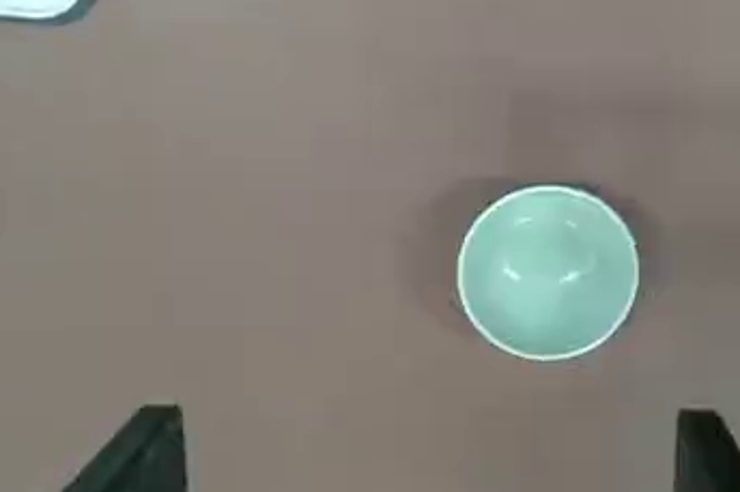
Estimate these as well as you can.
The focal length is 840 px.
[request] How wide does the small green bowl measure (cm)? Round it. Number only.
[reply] 12
